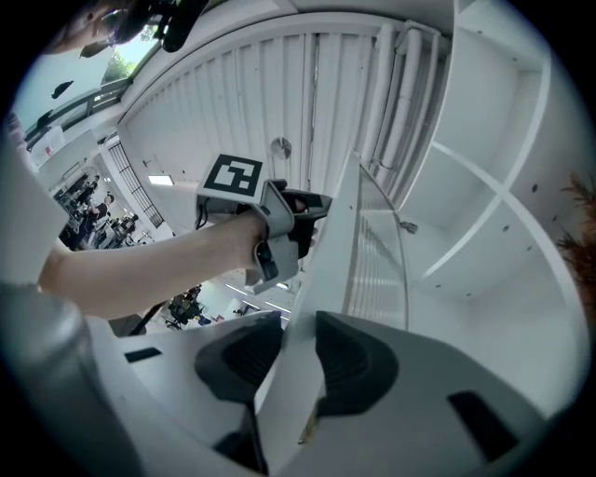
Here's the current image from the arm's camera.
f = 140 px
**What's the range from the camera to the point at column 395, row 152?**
The camera is 29.3 inches from the point at column 395, row 152.

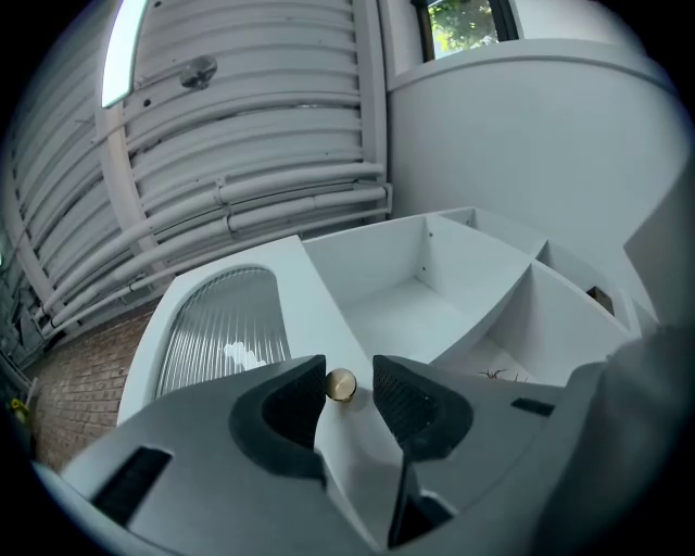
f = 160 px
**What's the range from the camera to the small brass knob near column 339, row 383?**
The camera is 3.7 inches from the small brass knob near column 339, row 383.

